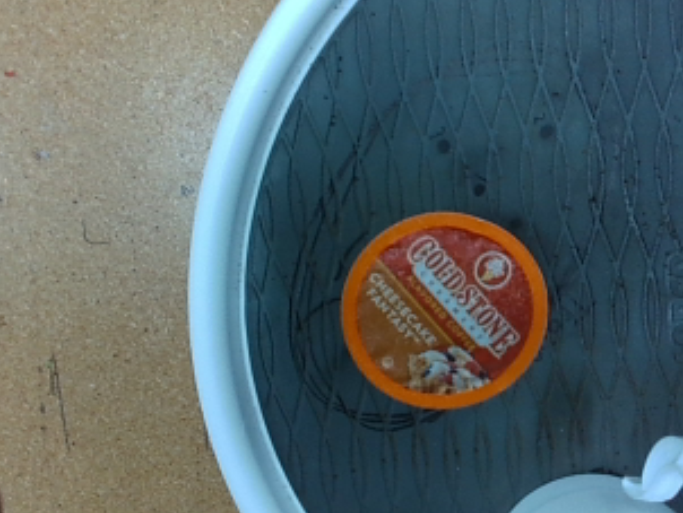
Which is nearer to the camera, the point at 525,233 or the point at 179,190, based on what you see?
the point at 525,233

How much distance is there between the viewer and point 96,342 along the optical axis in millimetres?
411

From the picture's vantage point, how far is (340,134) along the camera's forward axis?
0.208m

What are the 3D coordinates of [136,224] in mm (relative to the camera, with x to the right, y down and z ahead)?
(-116, -18, 397)

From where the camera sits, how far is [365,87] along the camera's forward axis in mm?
206

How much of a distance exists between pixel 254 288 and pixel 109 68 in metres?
0.223

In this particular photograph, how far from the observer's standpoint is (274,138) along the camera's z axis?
0.210 m

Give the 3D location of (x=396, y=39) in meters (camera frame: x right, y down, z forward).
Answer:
(0.016, -0.064, 0.203)

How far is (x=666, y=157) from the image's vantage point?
0.666 ft

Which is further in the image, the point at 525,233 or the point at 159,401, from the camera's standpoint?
the point at 159,401

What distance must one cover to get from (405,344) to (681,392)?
102 millimetres

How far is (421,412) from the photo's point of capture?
221 mm

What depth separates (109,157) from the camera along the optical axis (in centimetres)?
39.1

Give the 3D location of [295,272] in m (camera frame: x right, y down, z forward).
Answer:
(-0.015, 0.005, 0.216)

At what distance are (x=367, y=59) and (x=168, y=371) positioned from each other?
0.871 feet

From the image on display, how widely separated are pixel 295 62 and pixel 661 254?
123 millimetres

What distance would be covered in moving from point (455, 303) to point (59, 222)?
0.983 ft

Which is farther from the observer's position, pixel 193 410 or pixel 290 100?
pixel 193 410

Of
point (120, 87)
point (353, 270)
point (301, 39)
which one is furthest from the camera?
point (120, 87)

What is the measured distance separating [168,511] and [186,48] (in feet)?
0.896

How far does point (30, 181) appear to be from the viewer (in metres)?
0.397

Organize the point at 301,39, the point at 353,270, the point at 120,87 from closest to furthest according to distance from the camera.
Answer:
the point at 353,270 < the point at 301,39 < the point at 120,87

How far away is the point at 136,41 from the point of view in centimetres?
38.0
